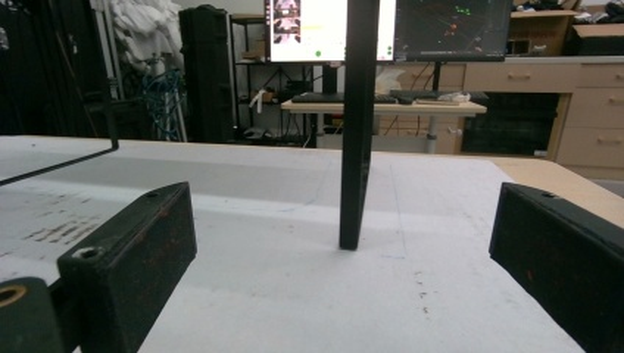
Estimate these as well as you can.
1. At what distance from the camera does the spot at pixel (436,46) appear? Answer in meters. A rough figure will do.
1.45 m.
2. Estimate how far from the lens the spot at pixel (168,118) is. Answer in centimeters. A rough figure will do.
224 cm.
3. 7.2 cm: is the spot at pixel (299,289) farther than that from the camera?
Yes.
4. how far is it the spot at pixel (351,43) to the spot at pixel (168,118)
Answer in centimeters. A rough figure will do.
234 cm.
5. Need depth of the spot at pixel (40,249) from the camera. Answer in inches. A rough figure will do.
8 in.
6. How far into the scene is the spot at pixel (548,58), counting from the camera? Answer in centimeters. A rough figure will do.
208 cm.
